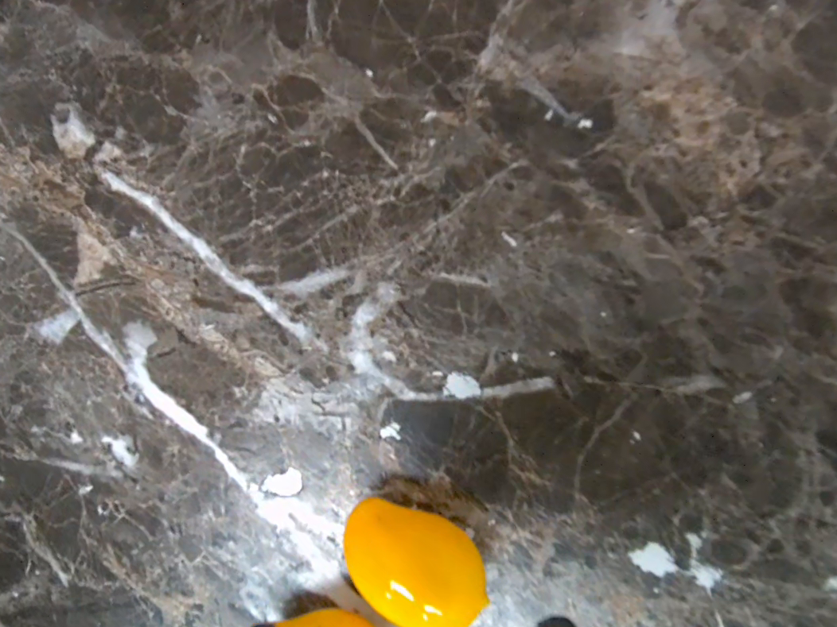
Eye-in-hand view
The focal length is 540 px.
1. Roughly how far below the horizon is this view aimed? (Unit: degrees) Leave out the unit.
79
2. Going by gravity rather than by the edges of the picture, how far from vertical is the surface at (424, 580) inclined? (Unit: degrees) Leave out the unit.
78
